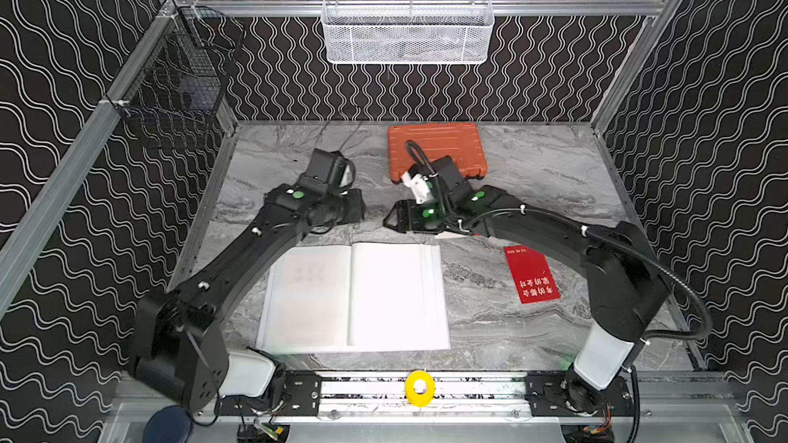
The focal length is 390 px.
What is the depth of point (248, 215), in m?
1.025
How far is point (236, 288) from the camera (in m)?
0.470
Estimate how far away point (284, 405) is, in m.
0.743
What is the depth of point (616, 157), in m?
1.198
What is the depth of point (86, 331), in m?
0.687
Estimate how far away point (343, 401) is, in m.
0.757
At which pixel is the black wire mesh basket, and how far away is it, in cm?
(186, 71), 105.1 cm
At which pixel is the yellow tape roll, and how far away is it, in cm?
(419, 399), 74.7 cm
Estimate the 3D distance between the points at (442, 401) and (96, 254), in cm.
70.8
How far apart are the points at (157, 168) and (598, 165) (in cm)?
117.4
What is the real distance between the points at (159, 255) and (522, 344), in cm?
84.8
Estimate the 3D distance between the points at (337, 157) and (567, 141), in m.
0.823
